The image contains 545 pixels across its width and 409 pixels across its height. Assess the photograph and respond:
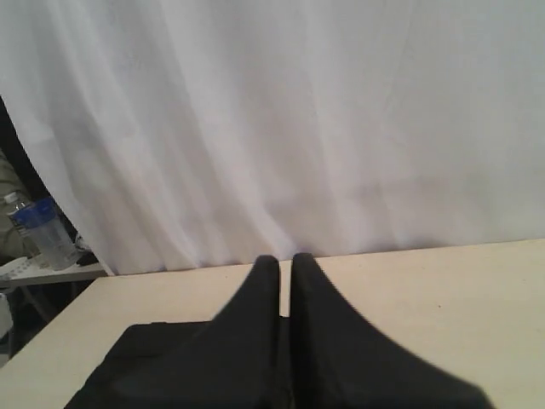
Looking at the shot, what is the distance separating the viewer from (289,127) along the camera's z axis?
2.063ft

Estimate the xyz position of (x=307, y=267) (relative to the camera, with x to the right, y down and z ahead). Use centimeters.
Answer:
(0.9, 2.0, 10.7)

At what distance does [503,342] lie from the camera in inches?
17.96

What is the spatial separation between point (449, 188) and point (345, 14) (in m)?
0.278

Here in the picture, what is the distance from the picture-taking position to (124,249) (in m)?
0.855

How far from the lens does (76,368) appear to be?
649 mm

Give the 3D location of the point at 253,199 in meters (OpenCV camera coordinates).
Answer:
(-0.031, 0.021, 0.710)

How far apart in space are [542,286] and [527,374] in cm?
14.0

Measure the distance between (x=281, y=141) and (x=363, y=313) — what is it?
27.5 cm

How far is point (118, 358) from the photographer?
1.783 feet

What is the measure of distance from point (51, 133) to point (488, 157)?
0.720m

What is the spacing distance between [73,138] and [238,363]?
777 mm

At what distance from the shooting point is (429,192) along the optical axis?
0.609 metres

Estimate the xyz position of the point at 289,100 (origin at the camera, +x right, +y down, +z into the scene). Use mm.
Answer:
(26, -126, 608)

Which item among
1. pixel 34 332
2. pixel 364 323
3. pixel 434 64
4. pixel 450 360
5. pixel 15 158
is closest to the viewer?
pixel 364 323

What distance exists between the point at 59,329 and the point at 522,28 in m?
0.860

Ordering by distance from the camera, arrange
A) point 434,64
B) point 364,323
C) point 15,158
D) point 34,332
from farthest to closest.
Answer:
1. point 34,332
2. point 15,158
3. point 434,64
4. point 364,323

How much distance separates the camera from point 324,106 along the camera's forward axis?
0.596 meters

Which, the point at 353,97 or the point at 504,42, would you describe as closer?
the point at 504,42

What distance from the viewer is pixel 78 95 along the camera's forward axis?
2.276ft

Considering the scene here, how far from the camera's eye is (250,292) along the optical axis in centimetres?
9.2

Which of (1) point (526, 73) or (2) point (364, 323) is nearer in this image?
(2) point (364, 323)

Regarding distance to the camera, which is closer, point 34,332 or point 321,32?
point 321,32
